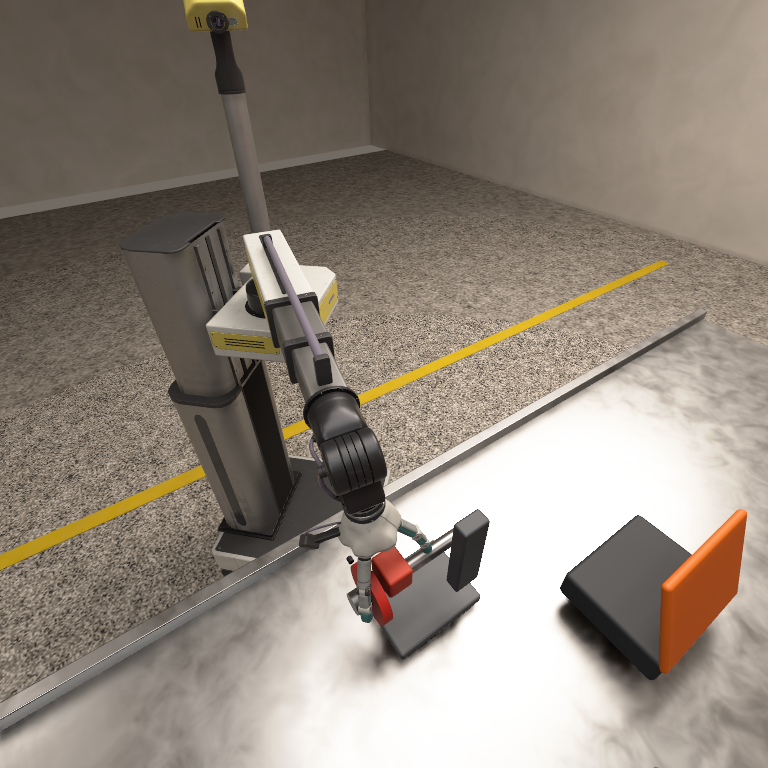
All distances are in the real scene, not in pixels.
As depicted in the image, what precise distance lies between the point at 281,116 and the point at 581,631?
7.770m

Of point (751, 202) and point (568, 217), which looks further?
point (568, 217)

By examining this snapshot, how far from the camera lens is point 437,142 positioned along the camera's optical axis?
252.31 inches

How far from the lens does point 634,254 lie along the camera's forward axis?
3.970 meters

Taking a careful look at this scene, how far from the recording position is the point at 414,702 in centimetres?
70.1

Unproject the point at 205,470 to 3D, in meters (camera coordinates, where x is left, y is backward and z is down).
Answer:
(0.572, -1.400, 0.277)

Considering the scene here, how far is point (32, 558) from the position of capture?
1.817 metres

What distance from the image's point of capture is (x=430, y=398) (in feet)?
8.286

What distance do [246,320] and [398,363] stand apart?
5.914 feet

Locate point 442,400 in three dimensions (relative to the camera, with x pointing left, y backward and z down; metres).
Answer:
(-0.336, -2.510, 0.095)

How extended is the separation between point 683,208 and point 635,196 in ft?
1.578

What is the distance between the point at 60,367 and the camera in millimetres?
2849

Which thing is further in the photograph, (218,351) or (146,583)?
(146,583)

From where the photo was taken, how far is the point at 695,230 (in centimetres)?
406.8

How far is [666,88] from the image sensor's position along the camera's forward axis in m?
3.847

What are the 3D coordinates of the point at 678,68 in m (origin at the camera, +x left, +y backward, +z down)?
(-2.509, -3.724, -2.688)

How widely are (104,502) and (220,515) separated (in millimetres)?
569

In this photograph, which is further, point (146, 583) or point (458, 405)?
point (458, 405)

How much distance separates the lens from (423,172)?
20.658 feet

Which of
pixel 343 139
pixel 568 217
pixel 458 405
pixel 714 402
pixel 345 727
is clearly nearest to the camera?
pixel 345 727

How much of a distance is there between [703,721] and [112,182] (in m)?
7.553

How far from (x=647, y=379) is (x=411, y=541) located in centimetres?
89.4

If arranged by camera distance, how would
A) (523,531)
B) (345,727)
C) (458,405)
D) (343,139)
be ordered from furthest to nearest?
(343,139)
(458,405)
(523,531)
(345,727)
